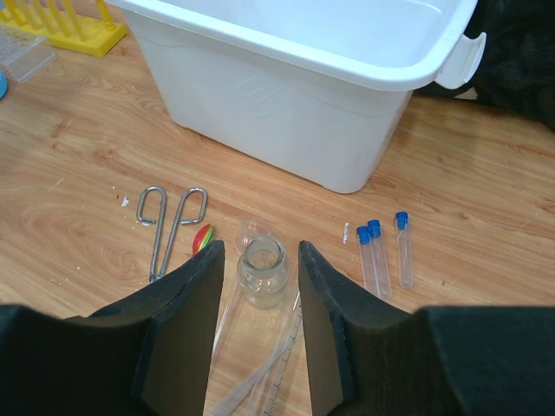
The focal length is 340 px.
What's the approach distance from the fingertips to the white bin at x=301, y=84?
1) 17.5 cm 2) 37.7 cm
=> 1
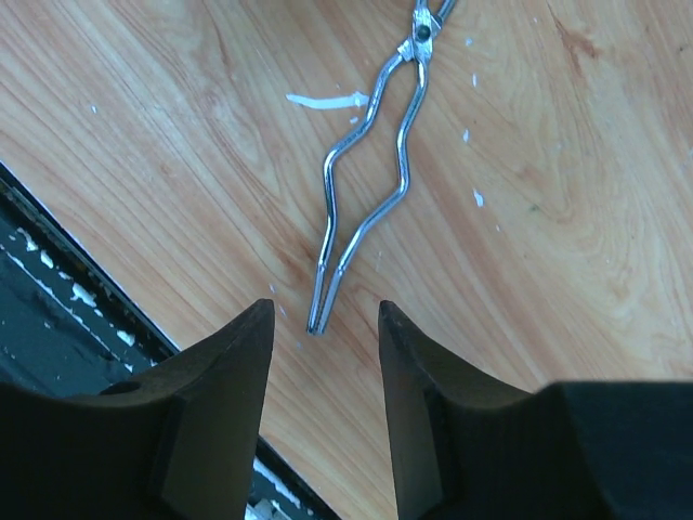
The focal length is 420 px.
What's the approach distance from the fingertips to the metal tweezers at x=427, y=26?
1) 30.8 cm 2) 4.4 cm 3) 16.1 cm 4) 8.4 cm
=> 4
